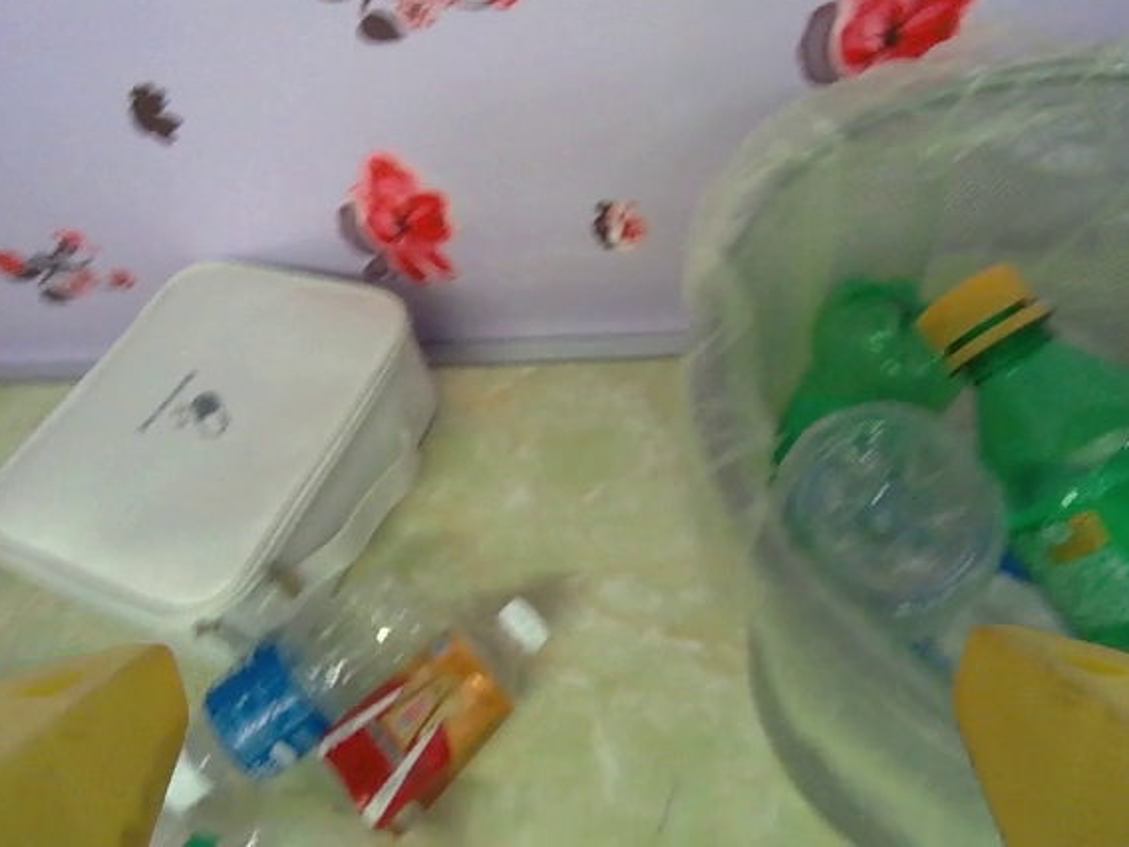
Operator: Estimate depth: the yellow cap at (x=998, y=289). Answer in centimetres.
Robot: That's 22 cm.
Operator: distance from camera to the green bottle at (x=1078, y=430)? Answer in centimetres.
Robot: It's 20 cm away.
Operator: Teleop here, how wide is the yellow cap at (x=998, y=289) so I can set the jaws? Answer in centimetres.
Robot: My estimate is 2 cm.
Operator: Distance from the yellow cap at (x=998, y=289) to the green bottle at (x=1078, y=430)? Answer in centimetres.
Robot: Roughly 5 cm in a straight line.
